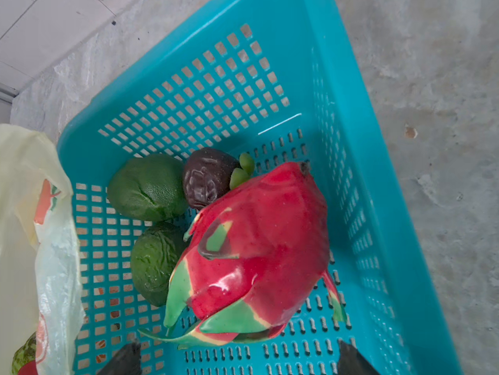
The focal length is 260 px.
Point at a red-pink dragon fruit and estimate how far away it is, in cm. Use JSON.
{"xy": [257, 249], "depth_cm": 13.6}
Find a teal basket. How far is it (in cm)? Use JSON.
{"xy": [240, 79], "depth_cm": 21.4}
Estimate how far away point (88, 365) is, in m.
0.219
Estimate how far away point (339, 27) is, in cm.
12.7
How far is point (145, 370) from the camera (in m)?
0.249
